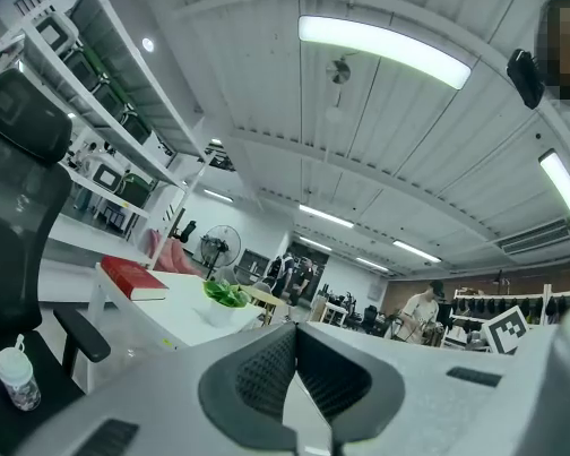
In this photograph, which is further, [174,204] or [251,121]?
[174,204]

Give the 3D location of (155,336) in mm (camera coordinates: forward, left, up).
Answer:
(388, 395, -320)

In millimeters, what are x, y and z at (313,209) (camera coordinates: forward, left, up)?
(3424, -584, 372)

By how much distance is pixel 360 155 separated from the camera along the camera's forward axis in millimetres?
2150

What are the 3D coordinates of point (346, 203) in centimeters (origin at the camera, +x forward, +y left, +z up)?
(341.8, -128.0, 53.0)

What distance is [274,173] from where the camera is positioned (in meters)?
3.603

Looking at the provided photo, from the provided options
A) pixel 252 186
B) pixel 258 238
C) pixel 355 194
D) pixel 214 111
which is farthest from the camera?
pixel 258 238

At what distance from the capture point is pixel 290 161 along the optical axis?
116.58 inches

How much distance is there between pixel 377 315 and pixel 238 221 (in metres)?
5.304

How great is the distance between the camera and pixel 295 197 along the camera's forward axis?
4.196 metres

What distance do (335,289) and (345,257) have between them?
3.425ft

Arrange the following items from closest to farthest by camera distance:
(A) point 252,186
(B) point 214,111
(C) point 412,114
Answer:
(C) point 412,114 → (B) point 214,111 → (A) point 252,186

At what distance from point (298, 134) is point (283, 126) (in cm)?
23.8

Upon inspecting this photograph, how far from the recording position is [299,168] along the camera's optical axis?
3.043 meters

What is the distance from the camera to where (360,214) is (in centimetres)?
358.6

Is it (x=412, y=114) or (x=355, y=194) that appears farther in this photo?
(x=355, y=194)

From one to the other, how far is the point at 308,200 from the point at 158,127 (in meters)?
3.303

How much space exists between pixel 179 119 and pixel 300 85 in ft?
4.220

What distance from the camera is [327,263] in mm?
5092

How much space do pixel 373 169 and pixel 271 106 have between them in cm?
162.5

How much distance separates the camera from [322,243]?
4.975 metres

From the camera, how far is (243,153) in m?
3.215

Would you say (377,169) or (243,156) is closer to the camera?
(377,169)
